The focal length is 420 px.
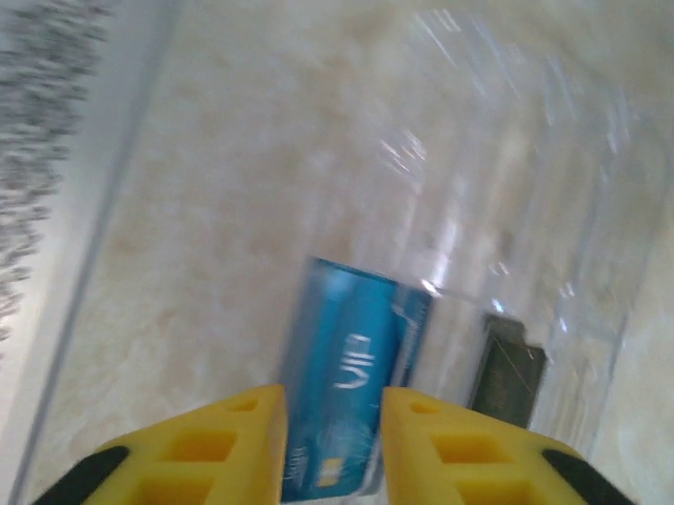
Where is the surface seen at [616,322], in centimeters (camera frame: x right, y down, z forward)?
(13.8, 3.2, 19.7)

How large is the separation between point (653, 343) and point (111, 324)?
396 millimetres

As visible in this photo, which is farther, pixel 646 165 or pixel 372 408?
pixel 646 165

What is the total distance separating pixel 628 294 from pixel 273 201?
22.3 cm

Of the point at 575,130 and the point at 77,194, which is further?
the point at 77,194

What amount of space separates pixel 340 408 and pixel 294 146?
0.679 ft

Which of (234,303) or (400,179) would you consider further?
(234,303)

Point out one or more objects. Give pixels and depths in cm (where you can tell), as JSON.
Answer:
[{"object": "clear plastic sheet", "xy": [527, 210]}, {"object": "blue credit card", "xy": [348, 368], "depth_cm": 15.2}]

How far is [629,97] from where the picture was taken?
0.21m

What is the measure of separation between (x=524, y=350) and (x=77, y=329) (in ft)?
1.31

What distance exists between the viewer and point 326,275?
144 millimetres

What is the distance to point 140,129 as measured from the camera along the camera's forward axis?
0.40 m

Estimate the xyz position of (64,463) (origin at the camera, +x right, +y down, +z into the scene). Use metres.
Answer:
(-0.245, 0.192, 0.379)

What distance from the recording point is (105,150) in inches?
16.44

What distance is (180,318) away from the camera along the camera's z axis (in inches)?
13.17

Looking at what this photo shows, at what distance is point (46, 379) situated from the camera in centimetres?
41.4

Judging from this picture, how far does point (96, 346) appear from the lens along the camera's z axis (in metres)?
0.38

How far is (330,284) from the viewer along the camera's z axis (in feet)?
0.47
